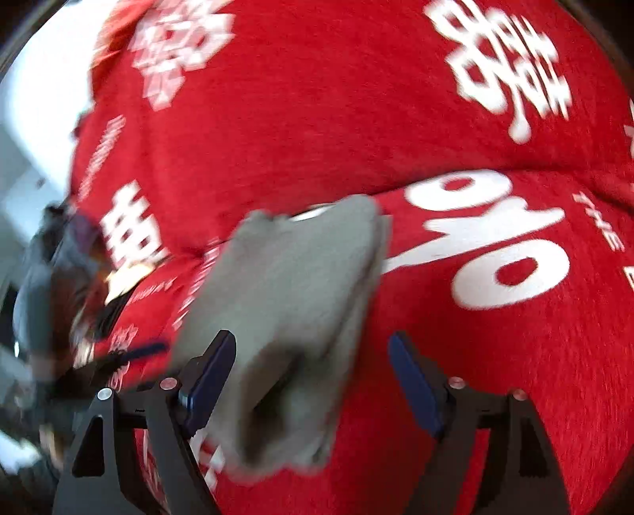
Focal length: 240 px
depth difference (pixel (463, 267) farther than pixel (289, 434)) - 2.8 cm
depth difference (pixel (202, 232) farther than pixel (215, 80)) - 21.9 cm
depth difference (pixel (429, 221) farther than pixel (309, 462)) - 9.6 cm
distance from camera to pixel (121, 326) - 50.4 cm
